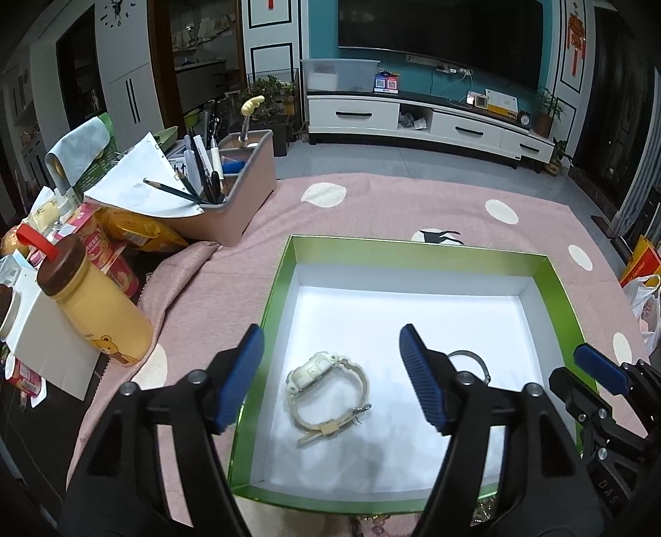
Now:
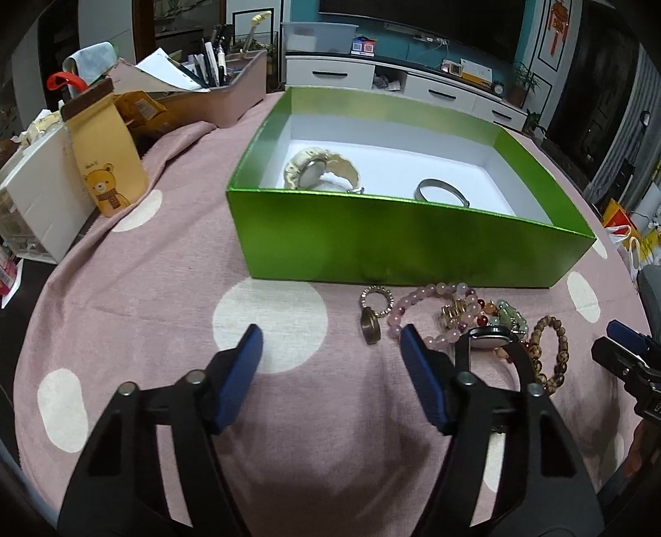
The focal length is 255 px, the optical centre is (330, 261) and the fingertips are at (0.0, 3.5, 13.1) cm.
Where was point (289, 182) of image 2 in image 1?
[291, 404]
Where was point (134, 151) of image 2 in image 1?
[130, 304]
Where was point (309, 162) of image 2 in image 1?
[310, 382]
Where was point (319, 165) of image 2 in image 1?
[322, 379]
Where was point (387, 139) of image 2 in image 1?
[410, 283]
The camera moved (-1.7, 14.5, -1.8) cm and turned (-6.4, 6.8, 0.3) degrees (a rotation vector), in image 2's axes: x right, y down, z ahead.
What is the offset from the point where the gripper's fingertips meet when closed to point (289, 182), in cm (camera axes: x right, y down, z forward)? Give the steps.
Match in image 1: (291, 404)
Lens distortion: too large to triangulate
Estimated depth ≈ 18.5 cm
Right of the camera ≈ -3.1 cm
Down from the camera ≈ -6.0 cm
From the fingertips = (right, down, depth) − fingertips = (-3.1, -6.0, 18.5) − (0.0, 3.5, 13.1) = (-3.1, -9.5, 5.4) cm
Between the fingers? no
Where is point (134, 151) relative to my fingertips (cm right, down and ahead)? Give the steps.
Match in image 1: (130, 304)
Lens distortion: too large to triangulate
Estimated depth ≈ 19.0 cm
Right of the camera ≈ -20.8 cm
Down from the camera ≈ -11.7 cm
From the fingertips = (right, down, depth) − fingertips = (-20.8, -11.7, 19.0) − (0.0, 3.5, 13.1) = (-20.8, -15.2, 5.9) cm
Between the fingers? no
